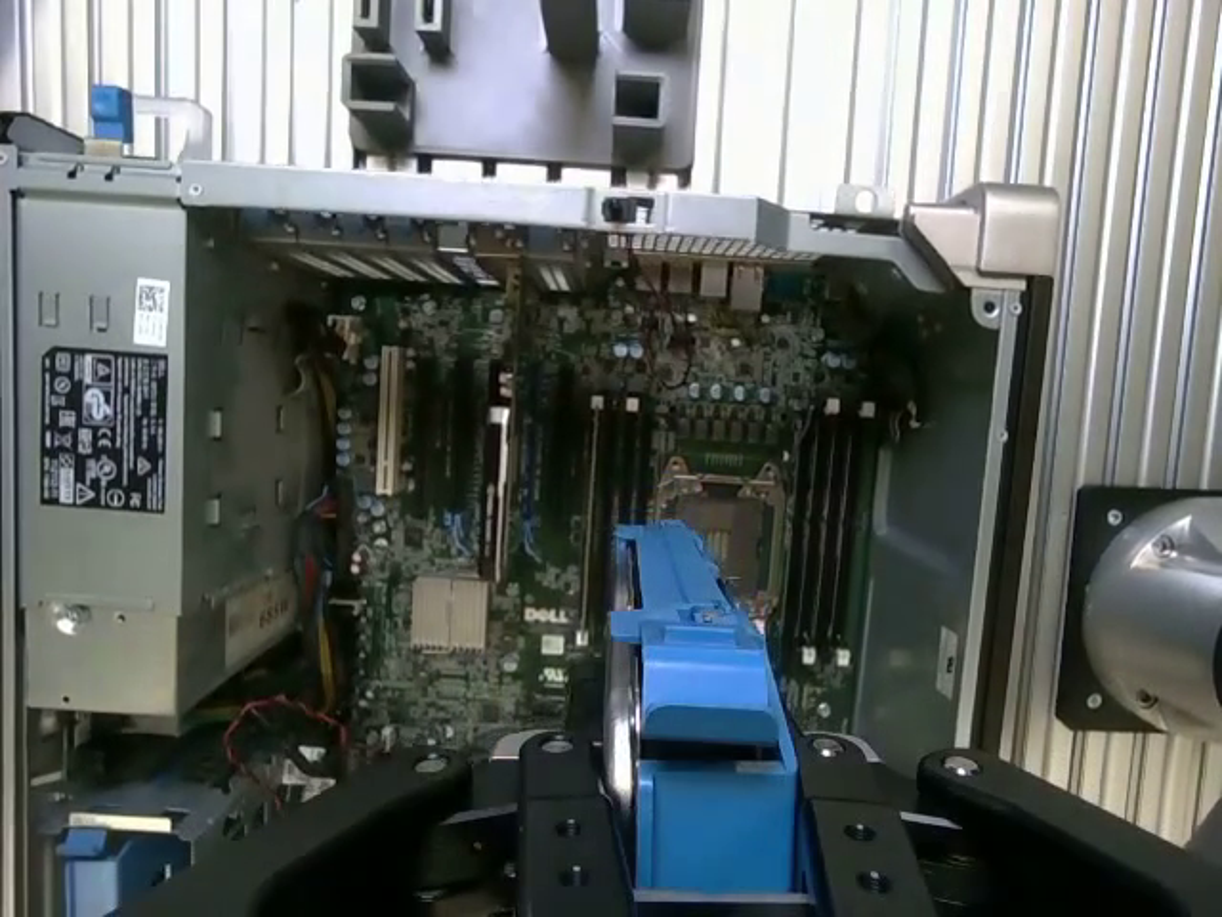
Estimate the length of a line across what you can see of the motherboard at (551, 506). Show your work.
True size ≈ 31.5 cm
Endpoints: (343, 519), (867, 487)
Apparent size = √((867 - 343)² + (519 - 487)²) = 525 px
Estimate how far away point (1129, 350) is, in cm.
47.0
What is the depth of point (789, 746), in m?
0.105
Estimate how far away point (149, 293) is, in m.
0.296
